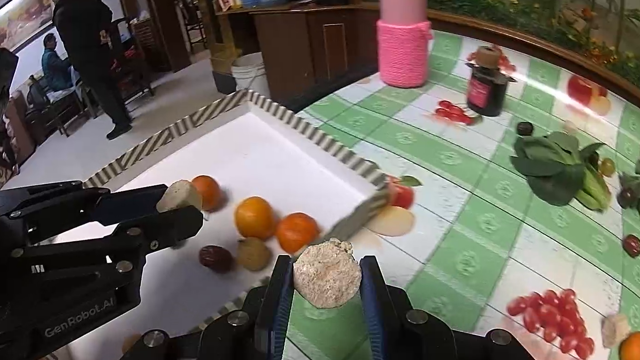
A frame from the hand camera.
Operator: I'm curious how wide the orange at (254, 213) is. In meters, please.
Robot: My estimate is 0.033 meters.
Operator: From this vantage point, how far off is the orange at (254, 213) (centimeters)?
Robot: 20.9 centimeters.
